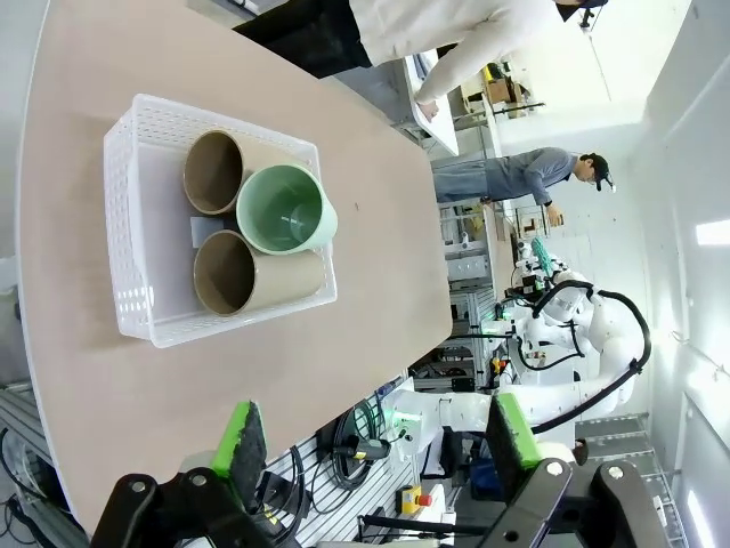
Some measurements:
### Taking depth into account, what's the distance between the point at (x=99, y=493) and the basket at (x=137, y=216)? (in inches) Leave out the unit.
9.7

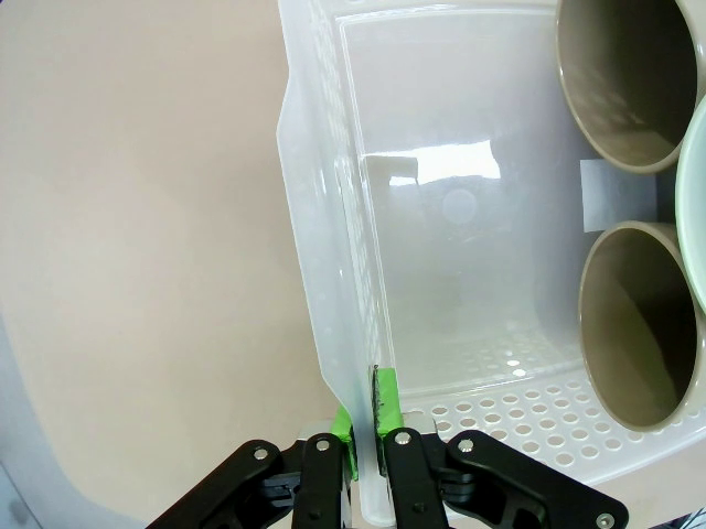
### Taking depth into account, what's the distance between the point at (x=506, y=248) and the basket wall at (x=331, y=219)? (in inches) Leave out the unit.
4.8

